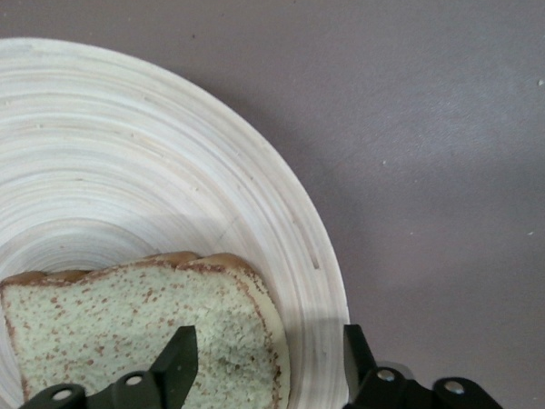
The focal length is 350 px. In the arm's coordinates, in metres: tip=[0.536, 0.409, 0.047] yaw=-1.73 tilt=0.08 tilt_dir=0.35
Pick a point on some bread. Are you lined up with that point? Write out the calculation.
Bread: pixel (84, 328)
Spot straight below the gripper: (270, 336)
Gap right in the image ≈ -0.094 m
Gap up in the image ≈ 0.003 m
Image right, in the arm's axes = (cos(yaw), sin(yaw)) = (cos(-1.73), sin(-1.73)) = (-0.159, -0.987)
Image up, in the arm's axes = (-sin(yaw), cos(yaw)) = (0.987, -0.159)
Move = gap right · image right + gap up · image up = -0.094 · (-0.159, -0.987) + 0.003 · (0.987, -0.159) = (0.018, 0.092) m
Target = tip + move = (0.536, 0.409) + (0.018, 0.092) = (0.554, 0.501) m
Distance to move = √(0.018² + 0.092²) = 0.094 m
Lined up (within 0.02 m)? 0.094 ≥ 0.02, so no
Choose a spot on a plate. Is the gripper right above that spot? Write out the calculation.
Plate: pixel (125, 164)
Spot straight below the gripper: (270, 336)
Gap right in the image ≈ -0.074 m
Gap up in the image ≈ 0.084 m
Image right, in the arm's axes = (cos(yaw), sin(yaw)) = (cos(-1.73), sin(-1.73)) = (-0.159, -0.987)
Image up, in the arm's axes = (-sin(yaw), cos(yaw)) = (0.987, -0.159)
Move = gap right · image right + gap up · image up = -0.074 · (-0.159, -0.987) + 0.084 · (0.987, -0.159) = (0.095, 0.060) m
Target = tip + move = (0.536, 0.409) + (0.095, 0.060) = (0.631, 0.469) m
Distance to move = √(0.095² + 0.060²) = 0.112 m
Lined up (within 0.02 m)? 0.112 ≥ 0.02, so no
